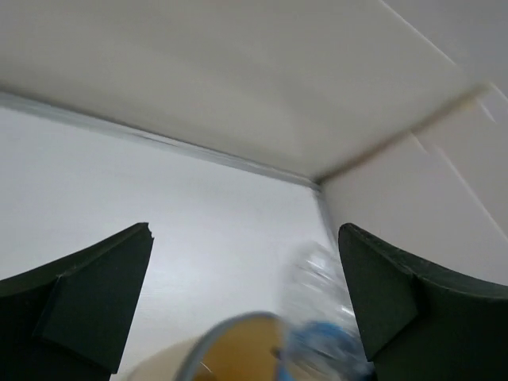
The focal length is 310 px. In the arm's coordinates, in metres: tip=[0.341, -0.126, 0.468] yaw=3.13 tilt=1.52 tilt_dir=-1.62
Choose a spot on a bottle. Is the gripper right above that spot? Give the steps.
Bottle: at (323, 348)
Going straight down, the gripper lands at: (60, 351)
Offset right in the image ≈ 0.145 m
Offset up in the image ≈ -0.028 m
Image right, in the arm's axes = (cos(yaw), sin(yaw)) = (cos(3.13), sin(3.13)) = (-1.000, 0.012)
Image up, in the arm's axes = (-sin(yaw), cos(yaw)) = (-0.012, -1.000)
Move = offset right × image right + offset up × image up = 0.145 × (-1.000, 0.012) + (-0.028) × (-0.012, -1.000) = (-0.145, 0.030) m
Target = tip + move = (0.341, -0.126) + (-0.145, 0.030) = (0.196, -0.096) m
Length of the move = √((-0.145)² + 0.030²) = 0.148 m
Lined up (within 0.02 m)? 0.148 ≥ 0.02, so no
